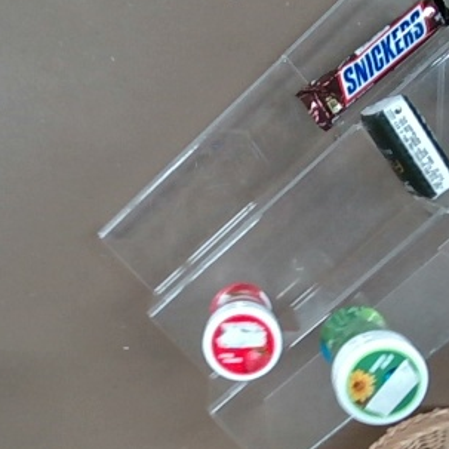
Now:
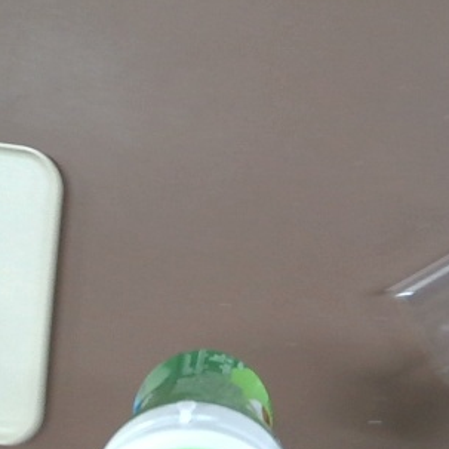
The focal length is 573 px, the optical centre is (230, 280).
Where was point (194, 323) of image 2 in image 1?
out of view
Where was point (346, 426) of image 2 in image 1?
[100, 356]
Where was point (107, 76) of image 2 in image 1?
out of view
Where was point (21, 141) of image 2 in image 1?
out of view
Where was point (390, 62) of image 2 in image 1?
[44, 23]
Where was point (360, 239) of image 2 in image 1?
[64, 189]
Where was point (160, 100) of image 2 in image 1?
out of view
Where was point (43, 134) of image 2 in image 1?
out of view
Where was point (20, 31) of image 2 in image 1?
out of view
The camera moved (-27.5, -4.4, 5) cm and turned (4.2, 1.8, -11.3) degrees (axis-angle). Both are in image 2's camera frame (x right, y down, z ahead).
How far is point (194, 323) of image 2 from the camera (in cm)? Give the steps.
Same point in image 1: out of view, so can't triangulate
Estimated depth ≈ 51.2 cm
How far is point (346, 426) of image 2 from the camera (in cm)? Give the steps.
Same point in image 1: (100, 356)
Lens distortion: small
Without the rotation = (100, 356) rotated by (-4.2, -1.8, 11.3) degrees = (63, 370)
Shift in x = 63 − 346 = -283 px
Pixels from centre = 63 − 230 = -167 px
Depth = (focal length × move right − pixels from centre × move ahead) ÷ shift = (573 × (-27.5) − (-167) × 5) ÷ (-283) = (-15757.5 − (-835)) ÷ (-283) = -14922.5 ÷ (-283) = 52.7 cm
